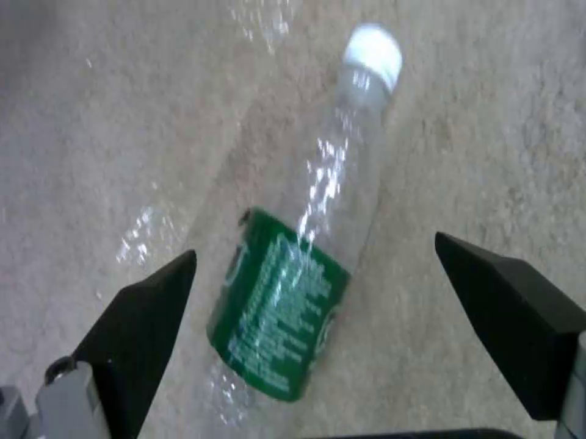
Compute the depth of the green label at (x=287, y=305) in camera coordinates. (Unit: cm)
14 centimetres.
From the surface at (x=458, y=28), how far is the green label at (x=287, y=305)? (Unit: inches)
7 inches.
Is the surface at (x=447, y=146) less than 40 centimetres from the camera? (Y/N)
Y.
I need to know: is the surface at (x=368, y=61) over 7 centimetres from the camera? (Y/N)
Y.
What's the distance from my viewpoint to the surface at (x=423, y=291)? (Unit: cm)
18 centimetres.
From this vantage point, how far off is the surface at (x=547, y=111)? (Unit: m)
0.18 metres.
